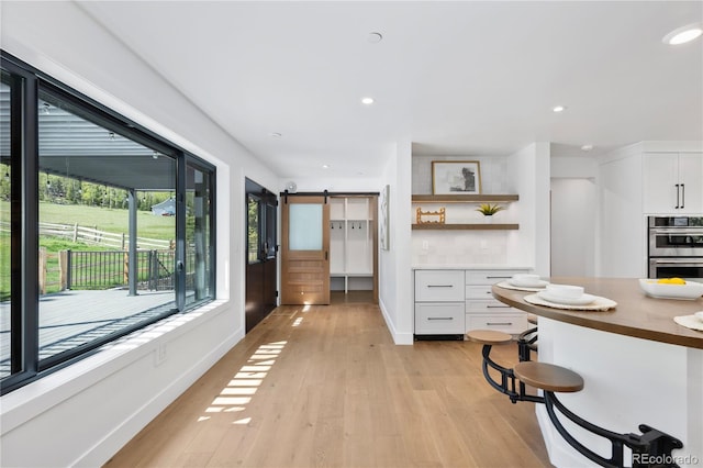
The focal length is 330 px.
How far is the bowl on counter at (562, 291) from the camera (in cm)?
141.5
